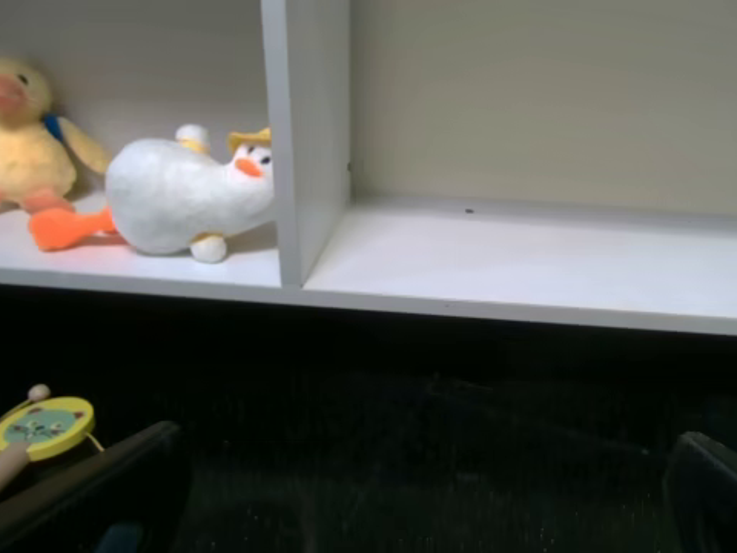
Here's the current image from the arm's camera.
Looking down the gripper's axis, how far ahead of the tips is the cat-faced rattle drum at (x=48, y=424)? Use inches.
approx. 6 inches
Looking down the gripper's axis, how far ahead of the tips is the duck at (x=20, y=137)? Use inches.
approx. 12 inches
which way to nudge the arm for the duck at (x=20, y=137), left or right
left
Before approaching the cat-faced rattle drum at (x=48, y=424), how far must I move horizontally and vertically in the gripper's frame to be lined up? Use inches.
9 inches left, then 6 inches down
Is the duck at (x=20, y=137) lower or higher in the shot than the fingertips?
higher
